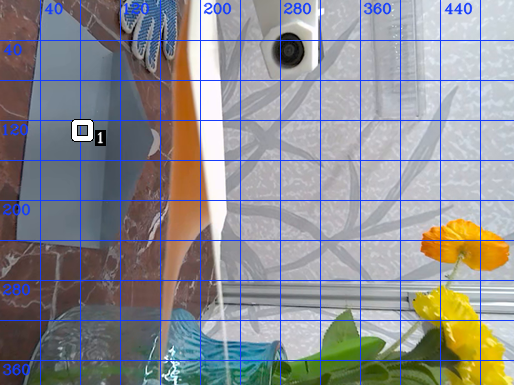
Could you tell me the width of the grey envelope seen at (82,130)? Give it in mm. 128 mm
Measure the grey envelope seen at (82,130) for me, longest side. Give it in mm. 217 mm
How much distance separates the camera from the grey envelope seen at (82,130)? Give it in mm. 393 mm
